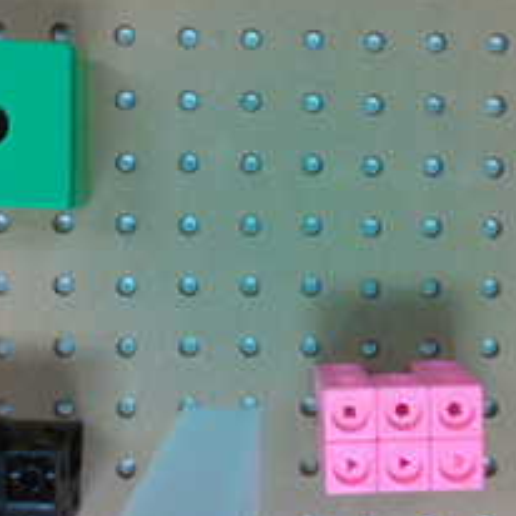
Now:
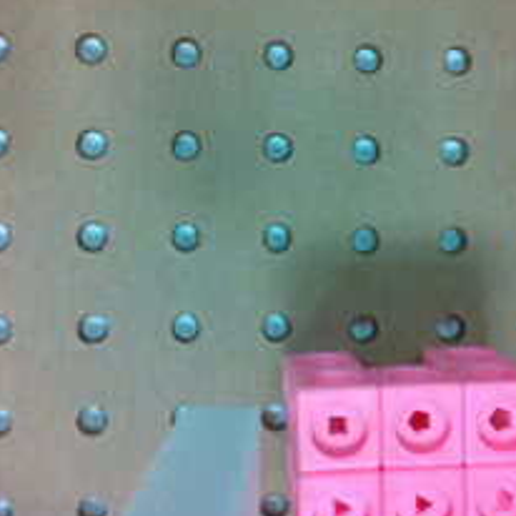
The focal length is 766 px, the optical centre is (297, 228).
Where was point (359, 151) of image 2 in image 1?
[366, 227]
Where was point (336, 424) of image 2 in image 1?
[348, 411]
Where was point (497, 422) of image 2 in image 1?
[452, 410]
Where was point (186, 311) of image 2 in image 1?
[250, 335]
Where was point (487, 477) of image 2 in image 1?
[445, 446]
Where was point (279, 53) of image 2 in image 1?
[312, 162]
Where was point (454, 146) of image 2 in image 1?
[432, 224]
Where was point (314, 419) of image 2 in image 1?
[334, 407]
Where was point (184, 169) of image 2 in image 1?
[248, 240]
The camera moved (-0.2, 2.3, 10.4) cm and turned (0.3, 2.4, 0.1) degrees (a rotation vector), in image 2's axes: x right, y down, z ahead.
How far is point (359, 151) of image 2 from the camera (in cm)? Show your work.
Same point in image 1: (366, 227)
Lens distortion: small
Without the rotation = (366, 227) rotated by (-0.3, -2.4, -0.1) degrees = (334, 231)
Disparity in y = 231 - 151 = 80 px
Pixels from centre = 231 - 228 = 3 px
Depth = (focal length × move down - pixels from centre × move ahead) / disparity = (766 × 2.3 - 3 × 10.4) / 80 = (1761.8 - 31.2) / 80 = 1730.6 / 80 = 21.6 cm
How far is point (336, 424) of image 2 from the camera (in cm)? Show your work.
Same point in image 1: (348, 411)
Lens distortion: small
Without the rotation = (348, 411) rotated by (-0.3, -2.4, -0.1) degrees = (316, 415)
Disparity in x = 316 - 336 = -20 px
Pixels from centre = 316 - 297 = 19 px
Depth = (focal length × move right - pixels from centre × move ahead) / disparity = (766 × (-0.2) - 19 × 10.4) / (-20) = (-153.2 - 197.6) / (-20) = -350.8 / (-20) = 17.5 cm
